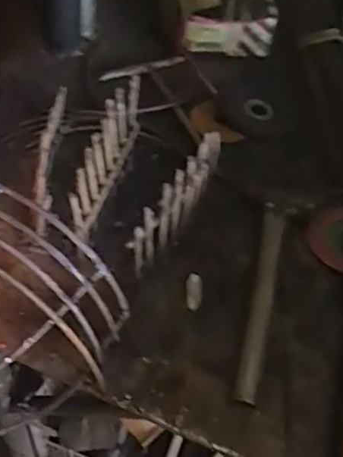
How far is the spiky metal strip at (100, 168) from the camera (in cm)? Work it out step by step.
Edge pixels: (140, 76), (73, 226)
True size ~ 16.1 cm
Size in the image = sqrt((140 - 73)**2 + (226 - 76)**2) = 164 px
Focal length ~ 520 px
Distance = focal length * true size / size in the image = 520 * 16.1 / 164 = 51.0 cm
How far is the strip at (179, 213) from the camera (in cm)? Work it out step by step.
Edge pixels: (220, 138), (129, 249)
True size ~ 14.3 cm
Size in the image = sqrt((220 - 129)**2 + (249 - 138)**2) = 144 px
Distance = focal length * true size / size in the image = 520 * 14.3 / 144 = 51.6 cm
